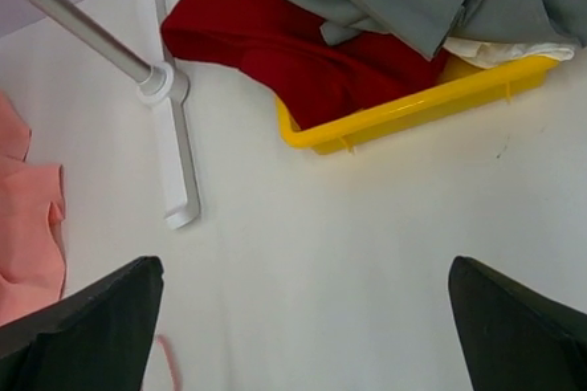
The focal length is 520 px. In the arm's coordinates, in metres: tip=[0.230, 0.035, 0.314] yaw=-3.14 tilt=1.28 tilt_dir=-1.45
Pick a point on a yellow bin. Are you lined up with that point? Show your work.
Yellow bin: pixel (468, 88)
Going straight down, the gripper lands at: (448, 360)
Error right in the picture: about 0.045 m
Error up in the picture: about 0.205 m
Picture right, in the arm's axes = (cos(yaw), sin(yaw)) = (cos(-3.14), sin(-3.14)) = (-1.000, -0.002)
Picture up, in the arm's axes = (-sin(yaw), cos(yaw)) = (0.002, -1.000)
Move = error right * picture right + error up * picture up = 0.045 * (-1.000, -0.002) + 0.205 * (0.002, -1.000) = (-0.045, -0.205) m
Goal = tip + move = (0.230, 0.035) + (-0.045, -0.205) = (0.185, -0.170) m
Distance to move = sqrt((-0.045)^2 + (-0.205)^2) = 0.210 m
Lined up (within 0.02 m)? 0.210 >= 0.02, so no
